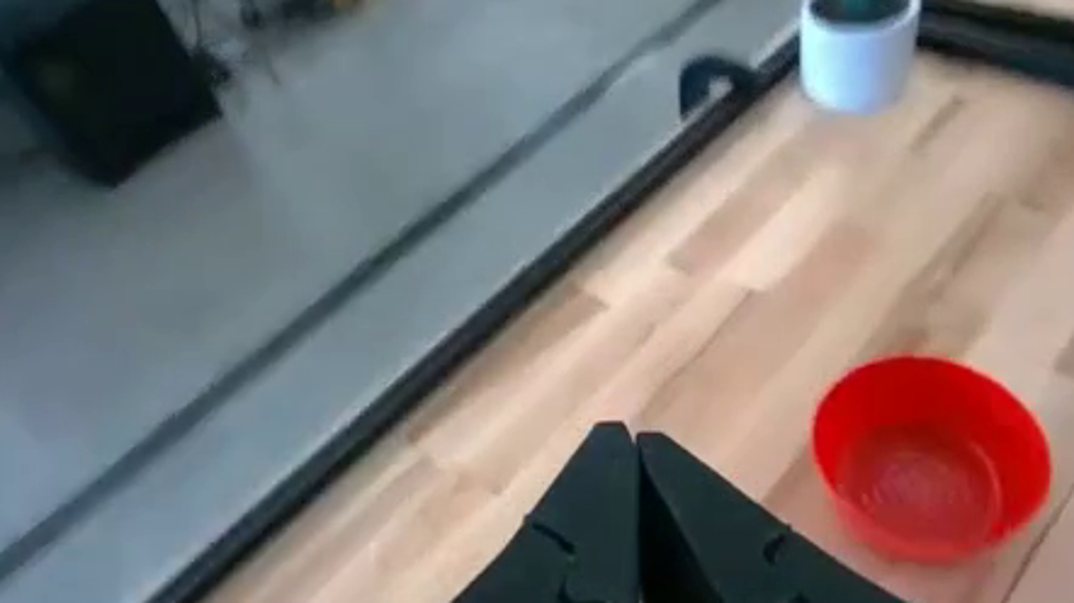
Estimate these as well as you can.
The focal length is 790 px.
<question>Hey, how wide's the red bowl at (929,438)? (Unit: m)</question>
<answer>0.113 meters.</answer>
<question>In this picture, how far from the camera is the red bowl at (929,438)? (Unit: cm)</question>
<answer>46.9 centimeters.</answer>
